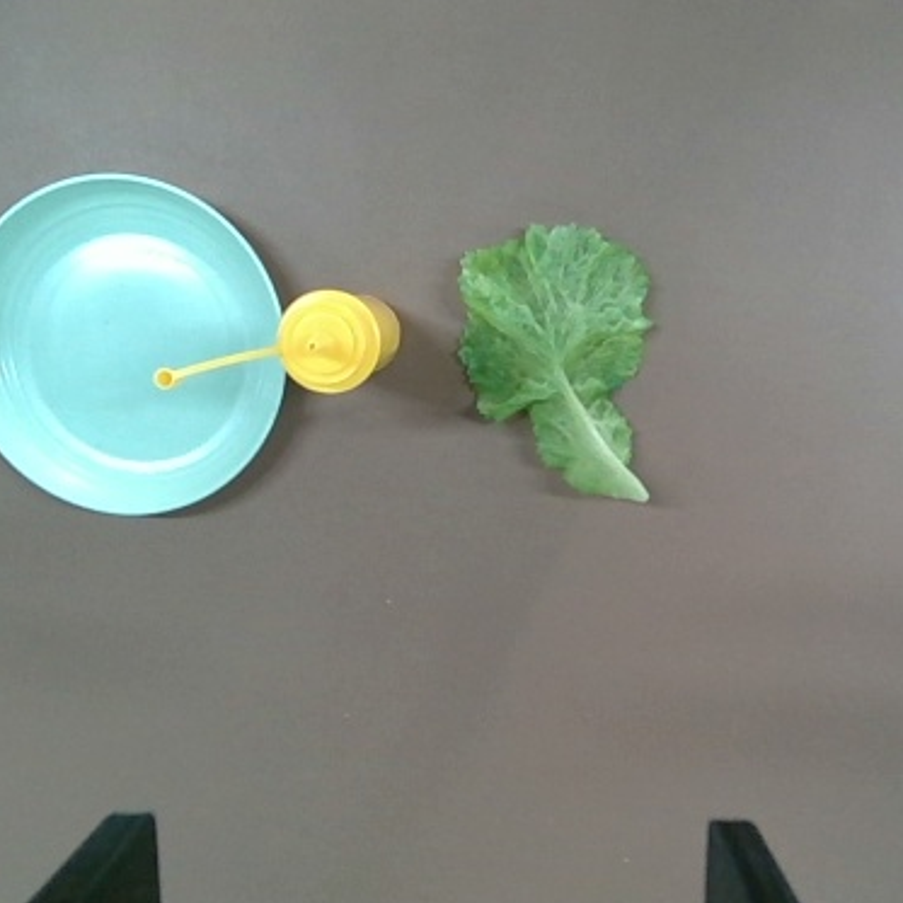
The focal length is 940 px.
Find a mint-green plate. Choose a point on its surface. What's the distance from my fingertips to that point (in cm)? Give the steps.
Where the fingertips would meet: pixel (440, 841), depth: about 16.4 cm
Mint-green plate: pixel (112, 279), depth: about 56.1 cm
Forward = object depth - fingertip depth = 56.1 - 16.4 = 39.7 cm
Right of the fingertips: about -22.4 cm
Down from the fingertips: about -19.3 cm
Distance = sqrt(forward^2 + right^2 + down^2) = sqrt(39.7^2 + (-22.4)^2 + (-19.3)^2) = 49.5 cm
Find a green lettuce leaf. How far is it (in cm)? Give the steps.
Position in the image: (553, 340)
Edges: (552, 464), (555, 227)
Apparent size = sqrt((555 - 552)^2 + (464 - 227)^2) = 237 px
Physical size: about 13.9 cm
Distance = focal length * physical size / apparent size = 940 * 13.9 / 237 = 55.1 cm
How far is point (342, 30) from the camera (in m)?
0.539
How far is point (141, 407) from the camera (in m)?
0.575
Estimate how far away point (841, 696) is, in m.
0.602
